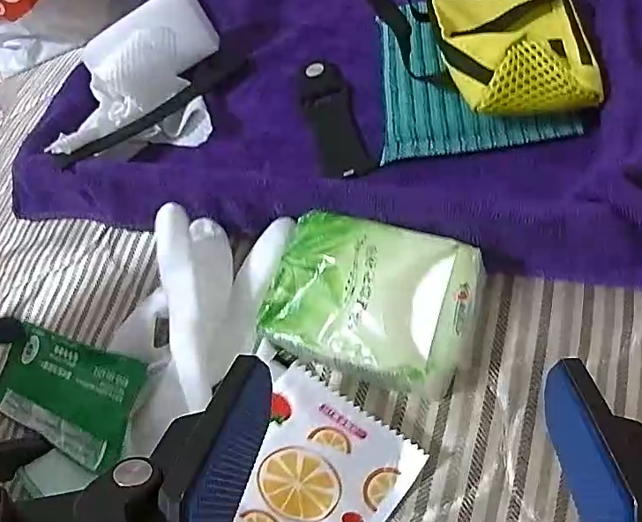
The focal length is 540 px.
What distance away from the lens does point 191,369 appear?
0.197 metres

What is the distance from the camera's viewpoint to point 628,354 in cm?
17.1

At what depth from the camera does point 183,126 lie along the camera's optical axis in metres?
0.302

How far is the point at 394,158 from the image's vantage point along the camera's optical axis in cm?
24.1

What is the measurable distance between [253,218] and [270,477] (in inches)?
4.37

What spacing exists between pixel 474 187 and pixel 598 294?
0.071 m

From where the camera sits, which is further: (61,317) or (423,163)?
(61,317)

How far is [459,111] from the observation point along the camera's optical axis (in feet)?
0.757

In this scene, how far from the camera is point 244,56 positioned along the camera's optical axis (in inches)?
12.85

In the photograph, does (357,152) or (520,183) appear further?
(357,152)

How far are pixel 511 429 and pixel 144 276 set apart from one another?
189 mm

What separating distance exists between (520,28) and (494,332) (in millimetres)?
138

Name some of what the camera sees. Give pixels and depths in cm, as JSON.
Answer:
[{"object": "purple towel", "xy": [487, 211], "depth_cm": 18.2}, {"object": "fruit-print sachet", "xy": [319, 484], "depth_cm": 17.6}, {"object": "green tissue pack", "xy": [372, 299], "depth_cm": 18.7}]

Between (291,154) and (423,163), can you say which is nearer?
(423,163)

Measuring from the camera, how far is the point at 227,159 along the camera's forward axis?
11.07 inches

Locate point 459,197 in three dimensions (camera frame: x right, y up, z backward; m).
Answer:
(0.049, 0.023, -0.188)

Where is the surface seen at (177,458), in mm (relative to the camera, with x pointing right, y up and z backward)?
(-25, -33, -84)

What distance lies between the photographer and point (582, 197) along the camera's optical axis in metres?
0.169
